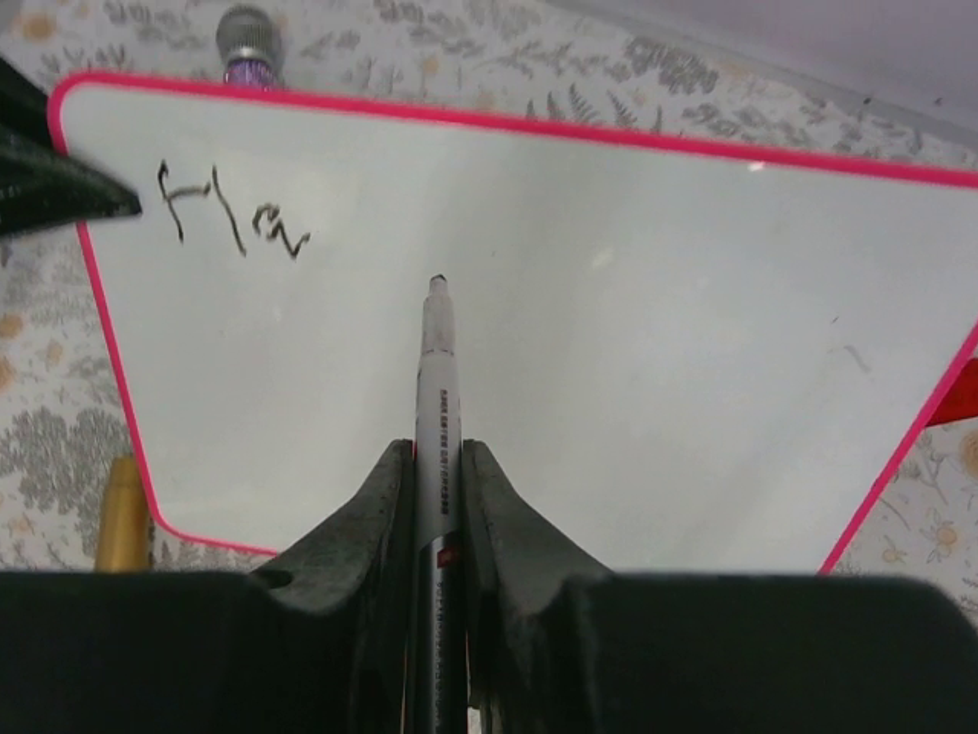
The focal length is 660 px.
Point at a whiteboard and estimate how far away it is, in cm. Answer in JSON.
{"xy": [729, 298], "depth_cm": 28.5}
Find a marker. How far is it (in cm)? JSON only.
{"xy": [437, 638], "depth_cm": 10.0}
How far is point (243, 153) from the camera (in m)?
0.287
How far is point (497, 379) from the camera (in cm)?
33.3
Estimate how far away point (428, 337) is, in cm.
16.0
